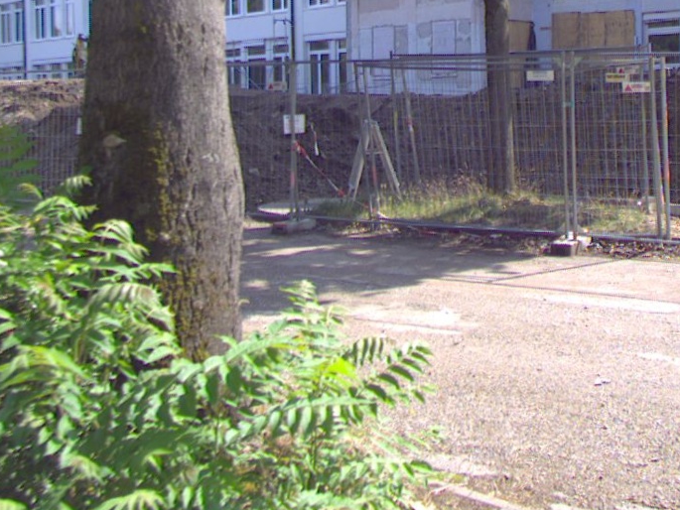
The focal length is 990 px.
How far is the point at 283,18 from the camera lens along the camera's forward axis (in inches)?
1840

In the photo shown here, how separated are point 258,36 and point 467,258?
4063cm

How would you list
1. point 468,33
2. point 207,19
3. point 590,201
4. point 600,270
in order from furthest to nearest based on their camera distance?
point 207,19 > point 468,33 > point 590,201 > point 600,270

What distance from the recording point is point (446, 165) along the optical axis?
47.8 feet

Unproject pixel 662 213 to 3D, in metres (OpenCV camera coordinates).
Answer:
(3.71, -0.45, 11.17)

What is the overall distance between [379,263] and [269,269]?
1063mm

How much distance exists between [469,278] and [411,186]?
4.52m

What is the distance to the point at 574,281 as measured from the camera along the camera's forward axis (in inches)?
331

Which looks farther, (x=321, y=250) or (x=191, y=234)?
(x=191, y=234)

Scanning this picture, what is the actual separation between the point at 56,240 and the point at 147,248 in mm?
1300

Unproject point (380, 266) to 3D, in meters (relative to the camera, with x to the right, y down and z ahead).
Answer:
(0.39, 0.09, 9.21)

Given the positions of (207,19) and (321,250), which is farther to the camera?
(207,19)

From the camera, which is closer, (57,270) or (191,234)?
(57,270)

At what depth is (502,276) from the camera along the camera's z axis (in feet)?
28.4

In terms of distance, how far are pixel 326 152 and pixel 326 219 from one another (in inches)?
132

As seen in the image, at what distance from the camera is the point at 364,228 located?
456 inches

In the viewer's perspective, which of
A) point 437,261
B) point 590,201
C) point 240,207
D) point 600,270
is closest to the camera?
point 600,270

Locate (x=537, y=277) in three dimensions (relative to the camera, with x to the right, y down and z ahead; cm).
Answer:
(173, 18, 860)

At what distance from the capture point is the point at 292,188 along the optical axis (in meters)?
14.4

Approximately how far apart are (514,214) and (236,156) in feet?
17.1

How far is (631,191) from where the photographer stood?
12580mm

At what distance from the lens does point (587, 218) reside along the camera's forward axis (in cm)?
1074

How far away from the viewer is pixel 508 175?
45.3 feet
